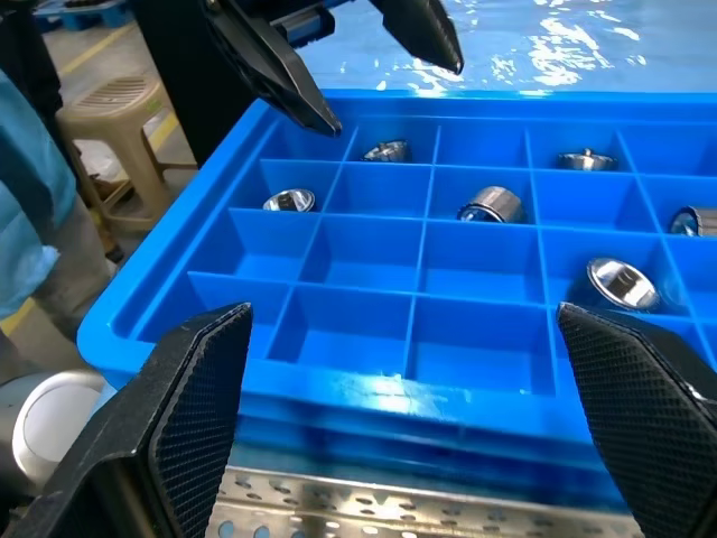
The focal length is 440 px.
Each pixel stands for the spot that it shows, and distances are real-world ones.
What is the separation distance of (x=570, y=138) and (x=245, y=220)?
19.7cm

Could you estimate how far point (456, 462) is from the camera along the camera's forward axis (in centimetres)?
15.5

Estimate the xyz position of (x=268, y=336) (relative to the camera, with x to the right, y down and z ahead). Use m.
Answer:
(-0.040, 0.031, 0.209)

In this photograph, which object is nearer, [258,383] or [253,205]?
[258,383]

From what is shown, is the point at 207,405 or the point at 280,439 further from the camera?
the point at 280,439

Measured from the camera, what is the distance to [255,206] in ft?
0.861

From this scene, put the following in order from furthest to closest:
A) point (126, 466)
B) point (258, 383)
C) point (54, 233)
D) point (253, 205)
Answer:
point (54, 233) > point (253, 205) > point (258, 383) > point (126, 466)

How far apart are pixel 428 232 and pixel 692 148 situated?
16.7 centimetres

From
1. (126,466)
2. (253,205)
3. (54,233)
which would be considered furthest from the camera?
(54,233)

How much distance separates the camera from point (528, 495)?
6.12 inches

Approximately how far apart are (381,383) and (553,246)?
0.123 meters

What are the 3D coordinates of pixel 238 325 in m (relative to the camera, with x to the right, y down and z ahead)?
(-0.024, 0.011, 0.092)

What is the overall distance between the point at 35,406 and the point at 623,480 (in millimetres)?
367

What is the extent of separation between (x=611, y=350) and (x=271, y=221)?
0.608 feet

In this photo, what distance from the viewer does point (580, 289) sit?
0.206 m

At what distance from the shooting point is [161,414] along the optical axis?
63mm

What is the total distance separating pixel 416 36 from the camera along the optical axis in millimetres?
177

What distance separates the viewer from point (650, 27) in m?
0.471

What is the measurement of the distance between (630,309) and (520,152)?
123 mm

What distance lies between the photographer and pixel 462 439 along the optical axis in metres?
0.141

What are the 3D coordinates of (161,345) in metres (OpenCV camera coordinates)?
(-0.033, 0.013, 0.076)

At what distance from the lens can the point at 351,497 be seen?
0.525 ft

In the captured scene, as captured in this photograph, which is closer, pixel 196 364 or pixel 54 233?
pixel 196 364
